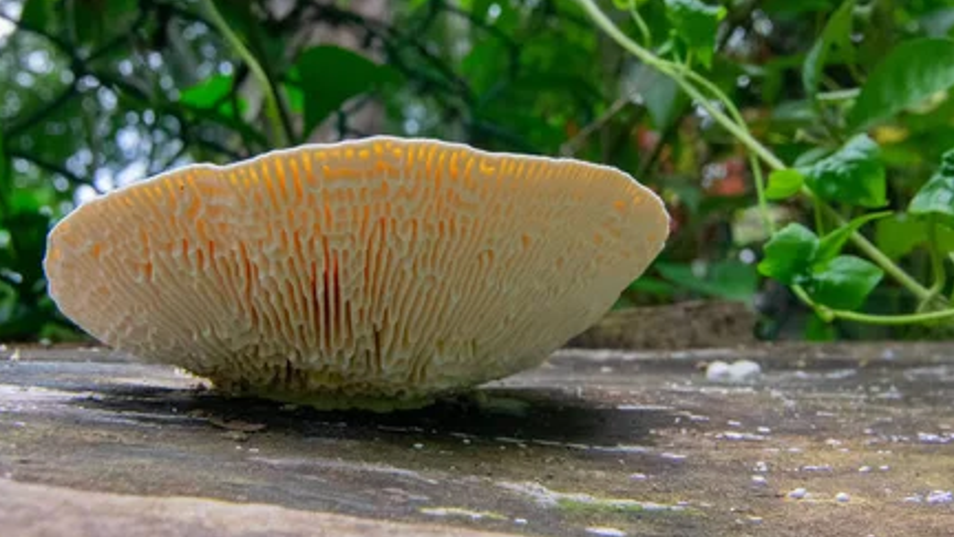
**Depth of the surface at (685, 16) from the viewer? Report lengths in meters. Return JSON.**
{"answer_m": 0.32}

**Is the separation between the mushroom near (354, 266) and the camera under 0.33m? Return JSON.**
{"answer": true}

